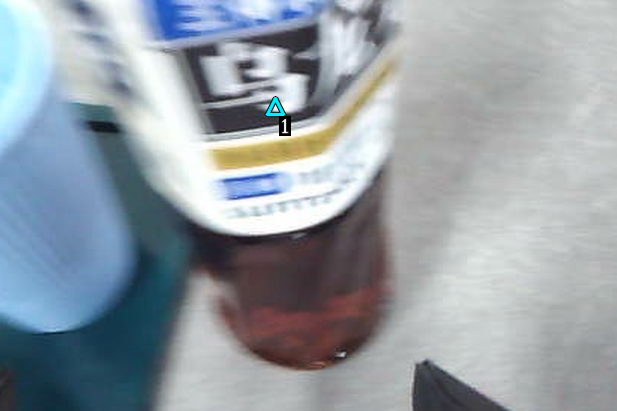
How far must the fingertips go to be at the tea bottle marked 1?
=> 5.1 cm
